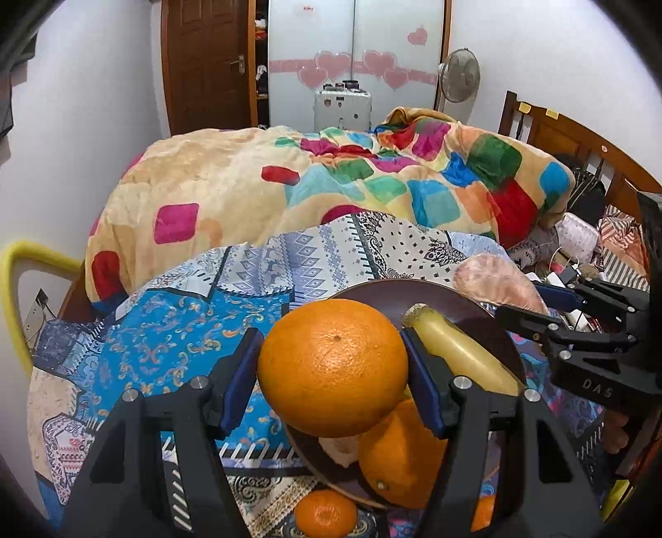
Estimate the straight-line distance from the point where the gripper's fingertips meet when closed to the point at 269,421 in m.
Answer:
0.093

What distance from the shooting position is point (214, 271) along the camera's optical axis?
34.7 centimetres

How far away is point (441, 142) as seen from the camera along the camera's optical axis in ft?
2.203

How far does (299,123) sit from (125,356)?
190.8 centimetres

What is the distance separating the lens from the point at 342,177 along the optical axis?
0.552m

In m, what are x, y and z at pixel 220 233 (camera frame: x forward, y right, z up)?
(0.389, -0.184, 0.055)

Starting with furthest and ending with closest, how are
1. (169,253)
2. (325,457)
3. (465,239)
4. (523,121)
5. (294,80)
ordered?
(294,80) → (523,121) → (465,239) → (169,253) → (325,457)

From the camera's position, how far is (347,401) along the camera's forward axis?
0.078m

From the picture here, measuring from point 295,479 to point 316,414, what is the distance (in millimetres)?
103

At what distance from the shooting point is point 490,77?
3.666 ft

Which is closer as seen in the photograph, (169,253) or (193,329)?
(193,329)

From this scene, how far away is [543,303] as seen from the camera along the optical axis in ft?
0.479

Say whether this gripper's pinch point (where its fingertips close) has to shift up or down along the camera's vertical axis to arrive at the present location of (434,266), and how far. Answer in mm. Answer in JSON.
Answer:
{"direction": "up", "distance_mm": 35}

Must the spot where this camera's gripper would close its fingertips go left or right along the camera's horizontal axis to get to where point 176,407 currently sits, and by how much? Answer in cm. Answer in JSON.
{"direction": "left", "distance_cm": 4.6}

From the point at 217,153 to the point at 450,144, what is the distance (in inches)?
26.07

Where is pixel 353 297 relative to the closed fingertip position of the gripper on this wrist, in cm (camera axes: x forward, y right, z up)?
(9.8, 1.9, 0.7)

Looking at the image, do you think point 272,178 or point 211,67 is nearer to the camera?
point 272,178

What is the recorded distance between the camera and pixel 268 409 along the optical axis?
16.3 centimetres

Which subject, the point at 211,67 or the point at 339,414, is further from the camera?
the point at 211,67

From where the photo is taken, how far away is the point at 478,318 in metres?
0.203

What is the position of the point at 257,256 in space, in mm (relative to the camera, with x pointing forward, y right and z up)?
(368, -110, 16)

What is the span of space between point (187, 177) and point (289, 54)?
1.568m

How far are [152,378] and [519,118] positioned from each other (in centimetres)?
184.2

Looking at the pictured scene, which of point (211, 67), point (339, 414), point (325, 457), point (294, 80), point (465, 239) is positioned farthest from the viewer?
point (211, 67)

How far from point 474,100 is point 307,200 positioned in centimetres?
183.0

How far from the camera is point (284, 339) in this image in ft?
0.307

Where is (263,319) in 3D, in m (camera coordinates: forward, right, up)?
(0.221, -0.062, -0.048)
